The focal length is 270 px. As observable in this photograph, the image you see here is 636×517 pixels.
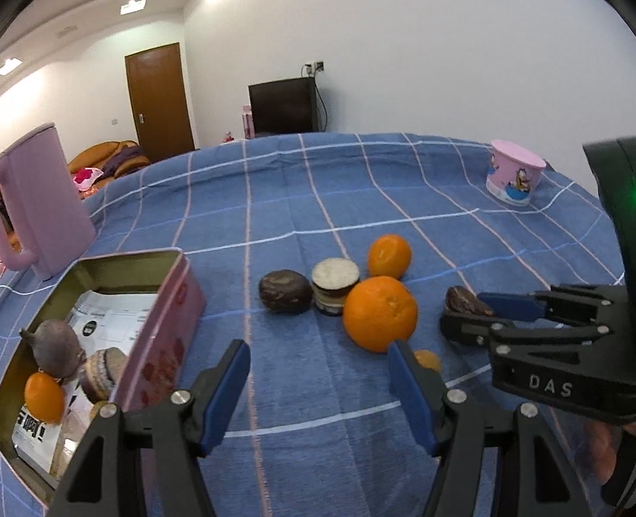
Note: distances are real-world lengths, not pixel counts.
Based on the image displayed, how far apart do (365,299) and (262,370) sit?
75 millimetres

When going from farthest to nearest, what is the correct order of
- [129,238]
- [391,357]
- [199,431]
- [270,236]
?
[129,238] → [270,236] → [391,357] → [199,431]

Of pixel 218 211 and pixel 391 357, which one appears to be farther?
pixel 218 211

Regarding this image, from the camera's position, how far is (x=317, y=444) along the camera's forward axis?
110 mm

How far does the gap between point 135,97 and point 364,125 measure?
140.80 inches

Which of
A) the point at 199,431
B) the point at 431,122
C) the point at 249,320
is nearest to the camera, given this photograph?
the point at 199,431

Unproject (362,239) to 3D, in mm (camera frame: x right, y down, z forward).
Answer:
(44, -19, 256)

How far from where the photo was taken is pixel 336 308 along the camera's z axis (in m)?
0.173

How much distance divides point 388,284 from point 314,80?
158.1 centimetres

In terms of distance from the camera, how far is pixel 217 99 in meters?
2.606

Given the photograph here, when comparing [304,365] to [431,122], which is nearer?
[304,365]

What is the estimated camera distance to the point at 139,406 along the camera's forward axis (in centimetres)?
9.7

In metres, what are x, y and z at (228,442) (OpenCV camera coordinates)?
(-0.048, 0.097, 0.109)

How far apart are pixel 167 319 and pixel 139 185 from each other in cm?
32.8

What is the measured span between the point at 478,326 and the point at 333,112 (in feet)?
5.399

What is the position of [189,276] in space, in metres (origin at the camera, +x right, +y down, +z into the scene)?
(-0.091, 0.012, 0.172)

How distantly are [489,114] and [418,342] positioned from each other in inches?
43.10

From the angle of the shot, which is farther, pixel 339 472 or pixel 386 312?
pixel 386 312

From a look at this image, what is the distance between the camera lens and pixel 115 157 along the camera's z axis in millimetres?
2396

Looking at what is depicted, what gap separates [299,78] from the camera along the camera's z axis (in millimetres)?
1338

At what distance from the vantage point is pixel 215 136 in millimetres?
3070

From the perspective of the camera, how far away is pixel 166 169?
355mm

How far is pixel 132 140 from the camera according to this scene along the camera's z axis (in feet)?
9.629
